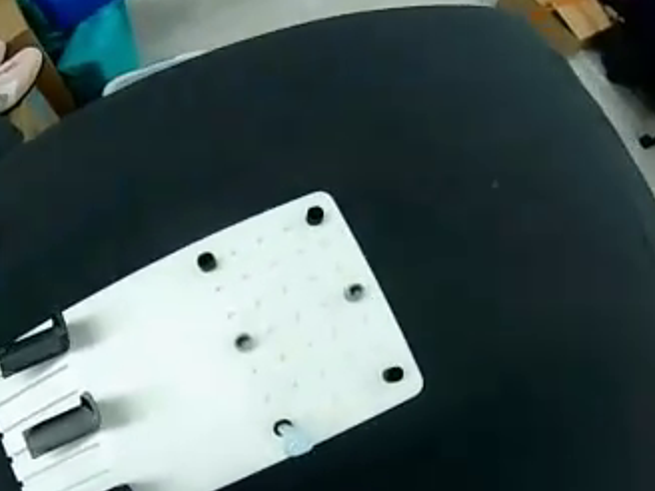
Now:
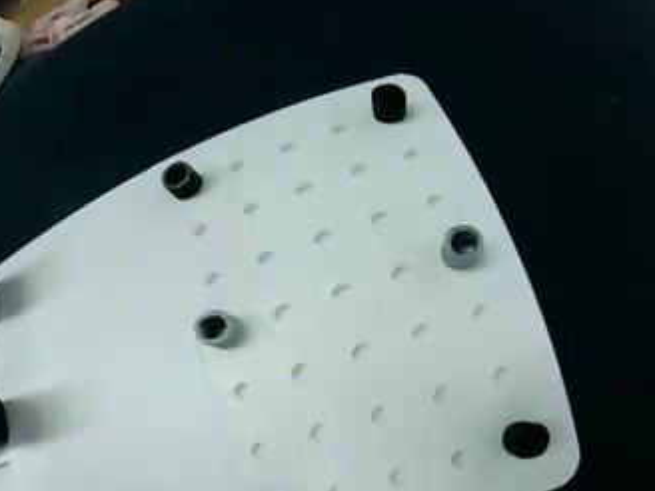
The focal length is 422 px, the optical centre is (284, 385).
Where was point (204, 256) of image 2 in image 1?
[224, 303]
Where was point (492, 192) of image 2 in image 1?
[368, 262]
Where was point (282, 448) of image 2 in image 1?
[280, 396]
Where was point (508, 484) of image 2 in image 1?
[389, 396]
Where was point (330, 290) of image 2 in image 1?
[294, 317]
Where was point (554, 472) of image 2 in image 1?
[411, 388]
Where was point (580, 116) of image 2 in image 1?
[417, 203]
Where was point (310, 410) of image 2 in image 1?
[292, 375]
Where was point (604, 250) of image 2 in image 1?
[427, 280]
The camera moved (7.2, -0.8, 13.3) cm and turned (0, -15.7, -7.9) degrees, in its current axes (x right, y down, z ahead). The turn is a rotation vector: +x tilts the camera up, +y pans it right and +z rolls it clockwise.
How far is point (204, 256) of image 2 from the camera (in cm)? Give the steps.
Match in image 1: (224, 303)
Lens distortion: small
Without the rotation = (224, 303) rotated by (0, 15.7, 7.9) degrees = (352, 303)
Parallax in x = 352 - 204 = 148 px
Pixels from centre = 352 - 284 = 68 px
Depth = (focal length · move right - pixels from centre · move ahead) / parallax = (422 · 7.2 - 68 · 13.3) / 148 = (3038.4 - 904.4) / 148 = 2134 / 148 = 14.4 cm
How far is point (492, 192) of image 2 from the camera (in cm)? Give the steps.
Match in image 1: (368, 262)
Lens distortion: too large to triangulate
Estimated depth ≈ 12.3 cm
